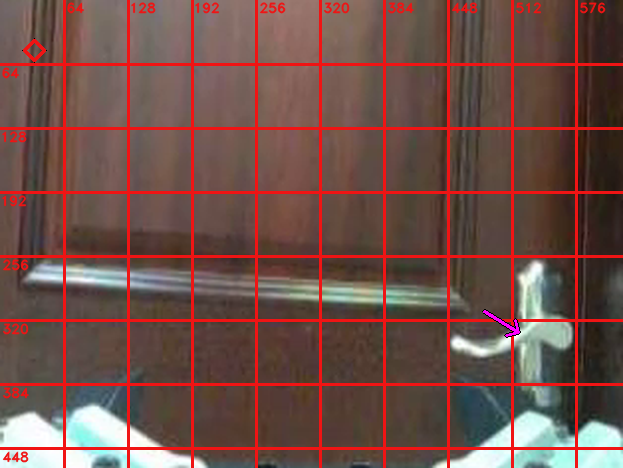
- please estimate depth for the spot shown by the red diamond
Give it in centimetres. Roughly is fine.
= 60
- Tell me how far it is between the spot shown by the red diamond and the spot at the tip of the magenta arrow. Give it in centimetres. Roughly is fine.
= 50
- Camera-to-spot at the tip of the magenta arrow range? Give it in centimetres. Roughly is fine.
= 61
